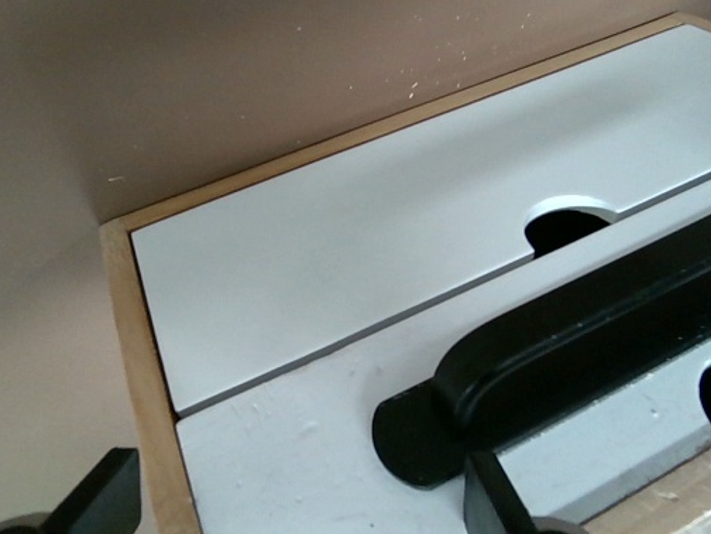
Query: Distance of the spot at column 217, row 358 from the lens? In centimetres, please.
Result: 19.0cm.
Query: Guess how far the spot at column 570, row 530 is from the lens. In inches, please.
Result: 4.4in.
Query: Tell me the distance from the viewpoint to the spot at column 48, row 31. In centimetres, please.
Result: 18.6cm.
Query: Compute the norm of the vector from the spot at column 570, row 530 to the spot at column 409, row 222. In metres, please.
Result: 0.136m.
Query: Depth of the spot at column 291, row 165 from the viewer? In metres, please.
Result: 0.262m.
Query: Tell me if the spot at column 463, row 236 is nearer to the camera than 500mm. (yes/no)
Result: Yes.
